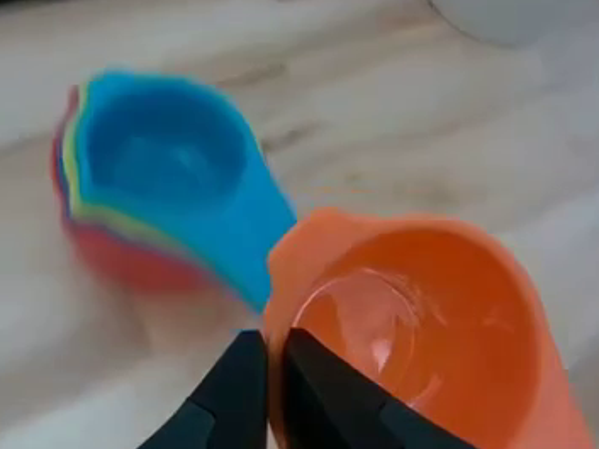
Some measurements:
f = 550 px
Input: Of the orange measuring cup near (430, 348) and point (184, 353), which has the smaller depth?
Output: The orange measuring cup near (430, 348).
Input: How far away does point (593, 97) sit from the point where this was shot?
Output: 41.7 centimeters.
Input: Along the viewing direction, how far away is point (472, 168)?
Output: 34.8 centimeters.
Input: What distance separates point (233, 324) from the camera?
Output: 25.2 centimeters.
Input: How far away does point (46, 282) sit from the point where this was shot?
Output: 23.4 centimeters.
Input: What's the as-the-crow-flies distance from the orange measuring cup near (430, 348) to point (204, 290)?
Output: 14.2 centimeters.
